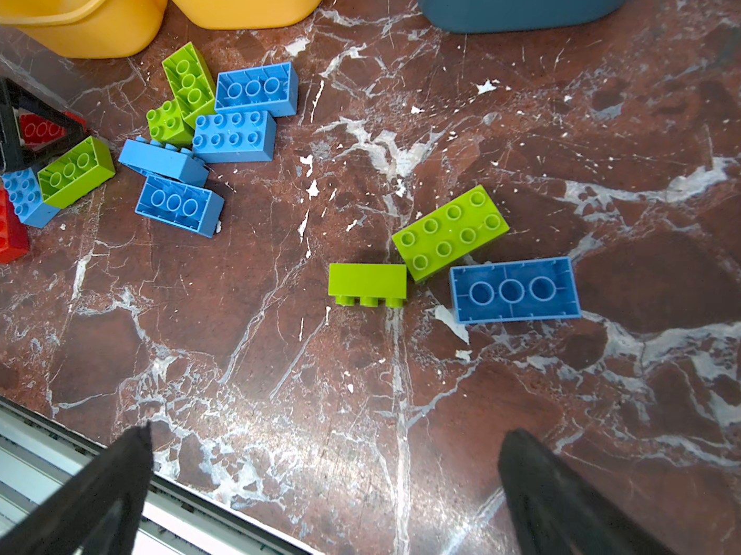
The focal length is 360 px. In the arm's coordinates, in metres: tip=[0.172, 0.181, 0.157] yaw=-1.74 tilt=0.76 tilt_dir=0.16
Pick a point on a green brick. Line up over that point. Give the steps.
Green brick: pixel (465, 223)
Where the gripper would land: (384, 378)
Offset right in the image ≈ 0.057 m
Offset up in the image ≈ 0.090 m
Image right, in the arm's axes = (cos(yaw), sin(yaw)) = (cos(-1.74), sin(-1.74)) = (-0.168, -0.986)
Image up, in the arm's axes = (-sin(yaw), cos(yaw)) = (0.986, -0.168)
Move = offset right * image right + offset up * image up = 0.057 * (-0.168, -0.986) + 0.090 * (0.986, -0.168) = (0.079, -0.071) m
Goal = tip + move = (0.172, 0.181) + (0.079, -0.071) = (0.251, 0.110) m
Distance to move = sqrt(0.079^2 + (-0.071)^2) = 0.106 m
Lined up before the move (within 0.02 m)? 0.106 >= 0.02, so no
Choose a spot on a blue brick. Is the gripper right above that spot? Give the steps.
Blue brick: pixel (514, 291)
Where the gripper would land: (384, 378)
Offset right in the image ≈ 0.081 m
Offset up in the image ≈ 0.049 m
Image right, in the arm's axes = (cos(yaw), sin(yaw)) = (cos(-1.74), sin(-1.74)) = (-0.168, -0.986)
Image up, in the arm's axes = (-sin(yaw), cos(yaw)) = (0.986, -0.168)
Move = offset right * image right + offset up * image up = 0.081 * (-0.168, -0.986) + 0.049 * (0.986, -0.168) = (0.035, -0.088) m
Goal = tip + move = (0.172, 0.181) + (0.035, -0.088) = (0.207, 0.093) m
Distance to move = sqrt(0.035^2 + (-0.088)^2) = 0.095 m
Lined up (within 0.02 m)? 0.095 >= 0.02, so no
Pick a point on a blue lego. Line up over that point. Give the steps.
Blue lego: pixel (185, 206)
Where the gripper would land: (384, 378)
Offset right in the image ≈ -0.145 m
Offset up in the image ≈ 0.118 m
Image right, in the arm's axes = (cos(yaw), sin(yaw)) = (cos(-1.74), sin(-1.74)) = (-0.168, -0.986)
Image up, in the arm's axes = (-sin(yaw), cos(yaw)) = (0.986, -0.168)
Move = offset right * image right + offset up * image up = -0.145 * (-0.168, -0.986) + 0.118 * (0.986, -0.168) = (0.141, 0.123) m
Goal = tip + move = (0.172, 0.181) + (0.141, 0.123) = (0.313, 0.304) m
Distance to move = sqrt(0.141^2 + 0.123^2) = 0.187 m
Lined up before the move (within 0.02 m)? 0.187 >= 0.02, so no
